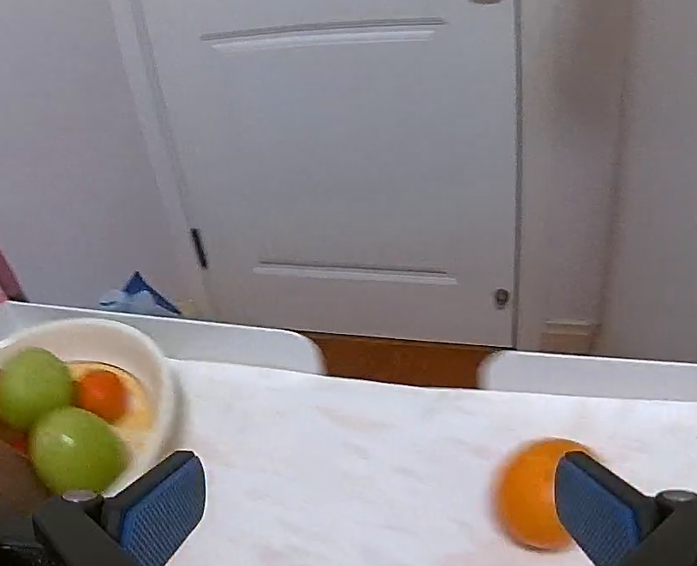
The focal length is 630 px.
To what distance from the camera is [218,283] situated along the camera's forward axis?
64.18 inches

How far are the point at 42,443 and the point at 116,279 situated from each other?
1091 millimetres

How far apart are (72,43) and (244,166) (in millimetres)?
471

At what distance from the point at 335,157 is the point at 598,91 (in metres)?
0.550

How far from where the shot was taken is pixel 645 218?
84.7cm

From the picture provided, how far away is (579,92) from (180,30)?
0.806m

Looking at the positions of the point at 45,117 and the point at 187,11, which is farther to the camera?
the point at 187,11

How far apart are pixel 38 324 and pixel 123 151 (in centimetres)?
98.4

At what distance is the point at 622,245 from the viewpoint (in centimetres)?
106.6

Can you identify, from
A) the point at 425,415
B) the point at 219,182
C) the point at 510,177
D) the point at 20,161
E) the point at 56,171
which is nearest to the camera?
the point at 425,415

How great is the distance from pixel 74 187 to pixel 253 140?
0.396 metres

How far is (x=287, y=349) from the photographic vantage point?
0.408 meters

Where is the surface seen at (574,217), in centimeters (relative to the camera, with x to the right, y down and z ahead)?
(45.9, -13.8, 124.7)

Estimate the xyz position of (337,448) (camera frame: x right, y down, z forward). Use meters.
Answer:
(-0.007, 0.097, 0.366)

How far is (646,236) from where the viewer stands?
0.838 meters

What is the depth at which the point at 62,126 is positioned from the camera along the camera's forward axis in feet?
3.723

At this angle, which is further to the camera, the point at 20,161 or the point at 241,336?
the point at 20,161

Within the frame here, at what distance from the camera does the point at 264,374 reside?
1.374 feet

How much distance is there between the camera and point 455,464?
0.346 metres

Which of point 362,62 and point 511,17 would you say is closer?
point 511,17

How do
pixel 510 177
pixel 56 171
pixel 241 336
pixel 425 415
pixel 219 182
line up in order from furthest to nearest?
pixel 219 182 > pixel 510 177 > pixel 56 171 > pixel 241 336 > pixel 425 415

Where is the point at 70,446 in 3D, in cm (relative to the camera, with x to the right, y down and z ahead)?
(-15.4, 8.8, 32.0)

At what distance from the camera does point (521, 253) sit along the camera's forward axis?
52.52 inches
